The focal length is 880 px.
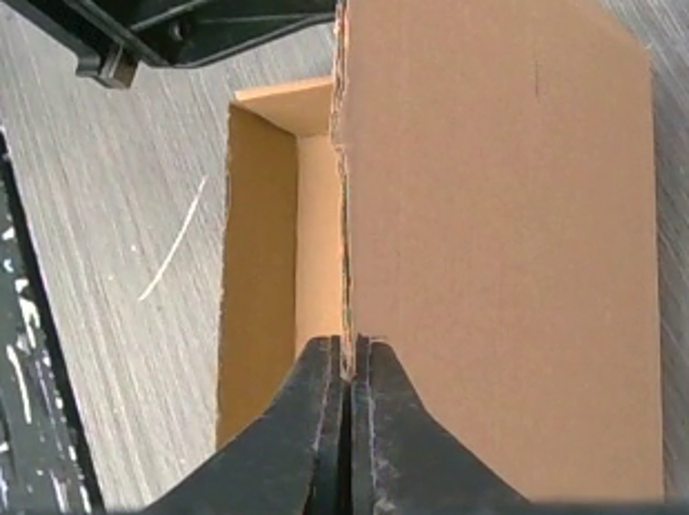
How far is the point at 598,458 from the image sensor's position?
0.278 meters

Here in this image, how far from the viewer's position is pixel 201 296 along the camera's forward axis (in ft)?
1.590

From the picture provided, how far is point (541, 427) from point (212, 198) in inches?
11.52

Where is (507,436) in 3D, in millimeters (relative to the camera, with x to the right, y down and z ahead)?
(41, 45, 218)

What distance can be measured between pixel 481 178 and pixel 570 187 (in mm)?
67

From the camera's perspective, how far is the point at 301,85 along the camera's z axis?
0.404m

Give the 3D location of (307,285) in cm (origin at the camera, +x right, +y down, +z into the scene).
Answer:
(-1.8, 1.4, 43.3)

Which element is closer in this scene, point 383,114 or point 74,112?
point 383,114

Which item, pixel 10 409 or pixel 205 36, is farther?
pixel 10 409

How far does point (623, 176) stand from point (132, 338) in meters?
0.296

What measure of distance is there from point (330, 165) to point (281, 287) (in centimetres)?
6.7

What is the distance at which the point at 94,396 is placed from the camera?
19.96 inches

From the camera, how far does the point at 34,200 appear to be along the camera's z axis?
545 millimetres

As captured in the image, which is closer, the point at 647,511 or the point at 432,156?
the point at 647,511

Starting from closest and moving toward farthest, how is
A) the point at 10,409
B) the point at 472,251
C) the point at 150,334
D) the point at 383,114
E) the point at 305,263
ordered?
the point at 383,114 → the point at 472,251 → the point at 305,263 → the point at 150,334 → the point at 10,409

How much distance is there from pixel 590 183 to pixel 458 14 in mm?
99

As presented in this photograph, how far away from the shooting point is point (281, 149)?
1.426 feet

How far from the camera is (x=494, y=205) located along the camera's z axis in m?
0.222

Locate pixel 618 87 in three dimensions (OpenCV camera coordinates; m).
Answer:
(0.104, -0.064, 0.328)

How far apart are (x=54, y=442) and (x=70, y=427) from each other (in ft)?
0.046

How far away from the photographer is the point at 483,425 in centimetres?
20.7

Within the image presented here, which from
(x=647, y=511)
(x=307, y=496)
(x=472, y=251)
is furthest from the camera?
(x=472, y=251)

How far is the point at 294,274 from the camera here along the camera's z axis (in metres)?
0.435
